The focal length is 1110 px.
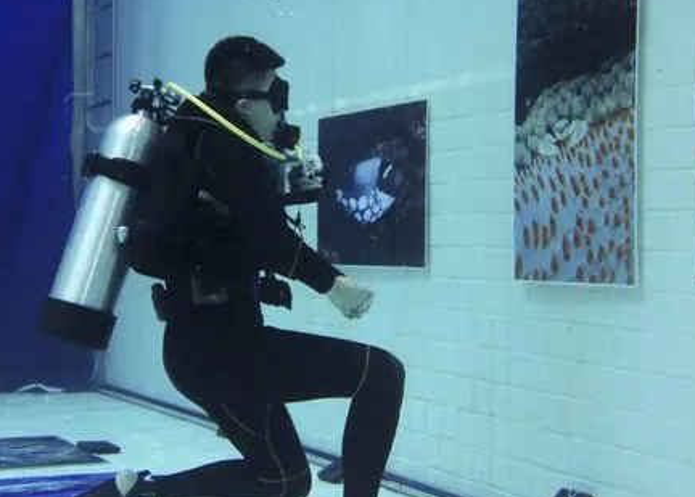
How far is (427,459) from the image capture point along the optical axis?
4486mm

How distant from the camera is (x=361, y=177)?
4857 mm

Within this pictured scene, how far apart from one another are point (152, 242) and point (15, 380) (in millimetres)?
4852

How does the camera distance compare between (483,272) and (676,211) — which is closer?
(676,211)

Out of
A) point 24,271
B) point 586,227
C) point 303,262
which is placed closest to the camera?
point 303,262

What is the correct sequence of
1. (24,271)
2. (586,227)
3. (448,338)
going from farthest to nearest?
(24,271), (448,338), (586,227)

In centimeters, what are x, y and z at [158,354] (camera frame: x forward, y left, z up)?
(700, 120, -67)

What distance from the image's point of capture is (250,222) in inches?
119

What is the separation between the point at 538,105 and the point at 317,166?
92cm

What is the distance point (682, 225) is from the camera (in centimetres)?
333

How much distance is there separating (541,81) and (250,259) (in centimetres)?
132

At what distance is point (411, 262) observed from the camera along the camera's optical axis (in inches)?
178

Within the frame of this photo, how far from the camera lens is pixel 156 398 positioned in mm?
6978

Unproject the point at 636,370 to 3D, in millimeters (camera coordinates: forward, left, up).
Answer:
(3500, -897, -380)

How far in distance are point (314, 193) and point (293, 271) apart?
0.26 metres

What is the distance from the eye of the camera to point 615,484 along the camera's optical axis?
11.8ft

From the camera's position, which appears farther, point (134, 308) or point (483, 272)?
point (134, 308)

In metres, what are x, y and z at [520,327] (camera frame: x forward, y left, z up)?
(3.98, -0.61, -0.28)

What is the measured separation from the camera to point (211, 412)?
319 centimetres

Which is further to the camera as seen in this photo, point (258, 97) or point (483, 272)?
point (483, 272)

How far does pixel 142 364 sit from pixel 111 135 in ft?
13.3

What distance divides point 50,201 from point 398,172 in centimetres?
364

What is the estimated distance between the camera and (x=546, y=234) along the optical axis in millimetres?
3792
